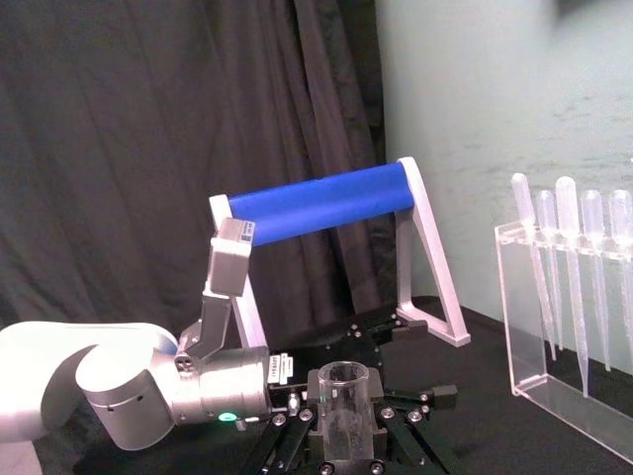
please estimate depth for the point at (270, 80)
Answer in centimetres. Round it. 104cm.
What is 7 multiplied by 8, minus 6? It is 50.
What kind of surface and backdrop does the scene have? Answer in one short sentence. The objects are on a black surface, with a dark curtain and a pale wall behind.
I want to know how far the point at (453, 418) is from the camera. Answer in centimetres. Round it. 41cm.
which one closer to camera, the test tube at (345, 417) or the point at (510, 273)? The test tube at (345, 417).
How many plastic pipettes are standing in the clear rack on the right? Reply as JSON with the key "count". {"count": 5}
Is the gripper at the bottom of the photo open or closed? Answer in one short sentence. It is closed around a clear glass container.
